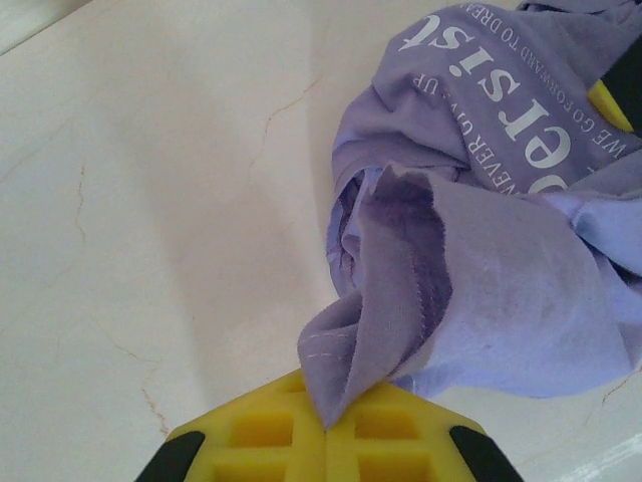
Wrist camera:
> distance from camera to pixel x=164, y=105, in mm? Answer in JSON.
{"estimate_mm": 420}
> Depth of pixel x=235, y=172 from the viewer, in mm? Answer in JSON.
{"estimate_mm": 380}
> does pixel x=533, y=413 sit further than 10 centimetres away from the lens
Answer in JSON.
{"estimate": true}
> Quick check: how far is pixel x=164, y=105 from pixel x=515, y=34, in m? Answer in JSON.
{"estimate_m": 0.338}
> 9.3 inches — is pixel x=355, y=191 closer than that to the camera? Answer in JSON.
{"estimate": false}
